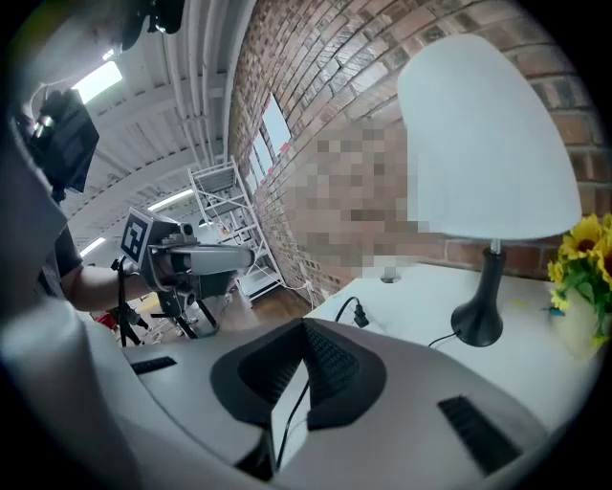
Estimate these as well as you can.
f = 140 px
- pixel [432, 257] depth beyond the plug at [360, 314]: 9.1 centimeters
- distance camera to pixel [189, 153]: 204.8 centimeters
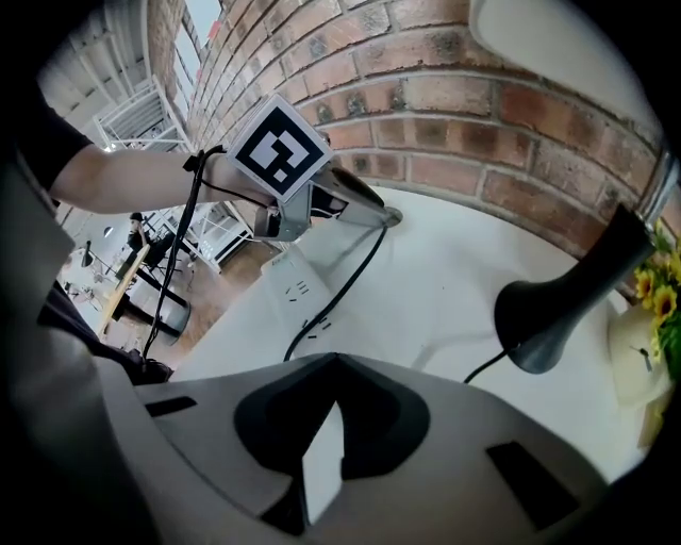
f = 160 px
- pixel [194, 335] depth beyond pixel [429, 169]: 89.7 centimeters
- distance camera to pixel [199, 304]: 133.3 centimeters
